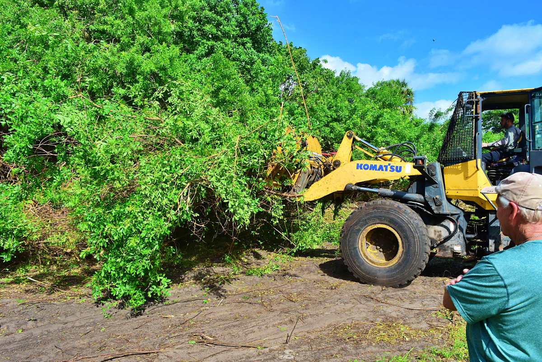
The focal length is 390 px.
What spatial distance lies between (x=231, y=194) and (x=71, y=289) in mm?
3127

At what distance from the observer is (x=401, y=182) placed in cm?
931

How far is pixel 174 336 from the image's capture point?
4.45 m

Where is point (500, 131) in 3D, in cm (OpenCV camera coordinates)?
(405, -87, 693)

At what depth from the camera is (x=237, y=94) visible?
1135cm

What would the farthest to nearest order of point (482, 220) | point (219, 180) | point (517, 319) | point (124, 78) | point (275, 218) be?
point (124, 78) → point (275, 218) → point (482, 220) → point (219, 180) → point (517, 319)

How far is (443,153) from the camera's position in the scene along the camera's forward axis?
6578 mm

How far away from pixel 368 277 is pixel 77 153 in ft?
15.0

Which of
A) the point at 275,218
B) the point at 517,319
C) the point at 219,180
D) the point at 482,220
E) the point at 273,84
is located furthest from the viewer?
the point at 273,84

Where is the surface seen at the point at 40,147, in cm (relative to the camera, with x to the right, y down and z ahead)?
(-418, -61, 711)

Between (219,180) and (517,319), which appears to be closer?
(517,319)

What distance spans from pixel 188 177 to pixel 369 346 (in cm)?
301

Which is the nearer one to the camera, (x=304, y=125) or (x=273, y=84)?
(x=304, y=125)

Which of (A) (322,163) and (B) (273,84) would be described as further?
(B) (273,84)

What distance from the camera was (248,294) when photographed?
5789mm

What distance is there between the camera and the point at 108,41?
1430 centimetres

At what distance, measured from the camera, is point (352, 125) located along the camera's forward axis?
13328 mm

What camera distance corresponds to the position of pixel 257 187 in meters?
6.18

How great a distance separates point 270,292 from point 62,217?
3986 mm

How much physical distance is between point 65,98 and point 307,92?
1067cm

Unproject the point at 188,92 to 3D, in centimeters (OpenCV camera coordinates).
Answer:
(-131, -141, 625)

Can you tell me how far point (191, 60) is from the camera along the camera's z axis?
1257 cm

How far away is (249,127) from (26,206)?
413 centimetres
